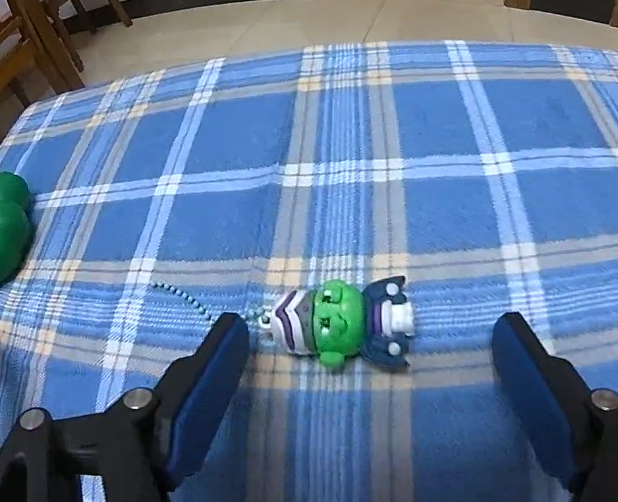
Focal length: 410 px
Q: does the blue plaid cloth seen at (499, 217) sit further than 190 mm away from the lens
Write 1 for yes and 0 for no.
A: 0
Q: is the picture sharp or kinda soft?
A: a bit soft
Q: Which object, the spot at pixel (211, 147) or the spot at pixel (124, 101), has more distance to the camera? Reply in plain English.
A: It's the spot at pixel (124, 101).
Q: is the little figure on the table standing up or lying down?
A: it's lying down on the cloth.
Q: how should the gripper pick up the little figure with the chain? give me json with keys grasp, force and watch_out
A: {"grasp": "close the fingers around the figure's body", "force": "gentle", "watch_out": "don't let the bead chain snag"}
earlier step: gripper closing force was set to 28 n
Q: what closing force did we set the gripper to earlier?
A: 28 n
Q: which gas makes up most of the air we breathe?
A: nitrogen
